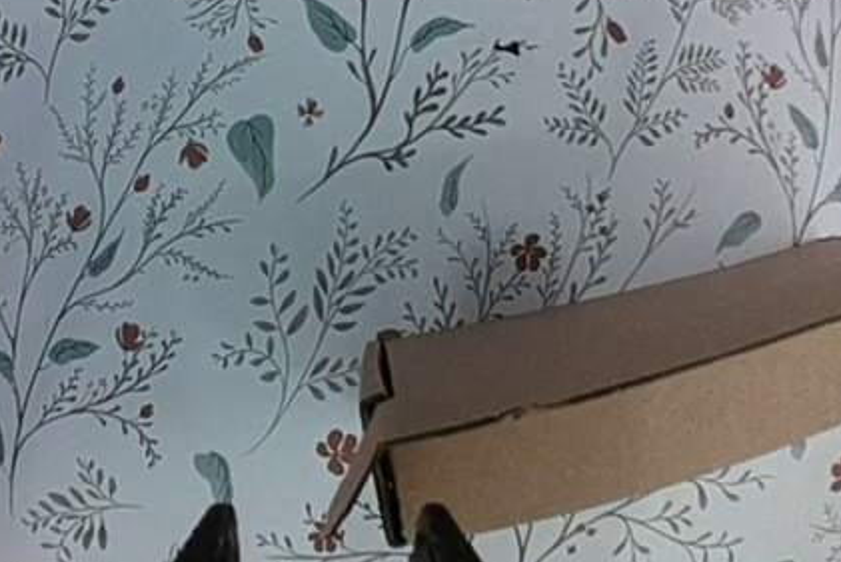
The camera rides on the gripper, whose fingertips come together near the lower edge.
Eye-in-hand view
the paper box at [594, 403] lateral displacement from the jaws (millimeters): right 40
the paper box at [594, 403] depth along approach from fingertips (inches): 0.4
